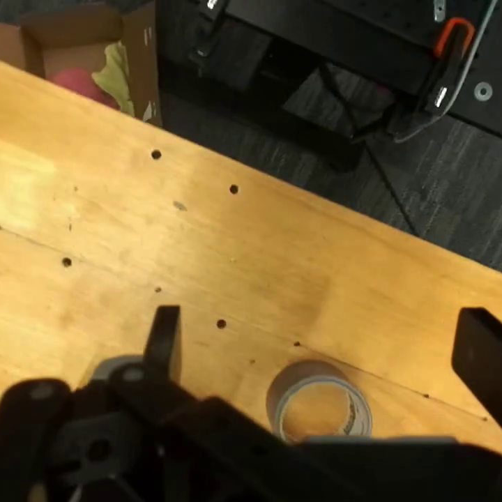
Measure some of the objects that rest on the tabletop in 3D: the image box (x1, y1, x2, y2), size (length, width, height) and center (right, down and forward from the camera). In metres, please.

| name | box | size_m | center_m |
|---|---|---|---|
| roll of tape | [266, 360, 372, 442] | [0.097, 0.069, 0.043] | [0.063, 0.139, 0.492] |

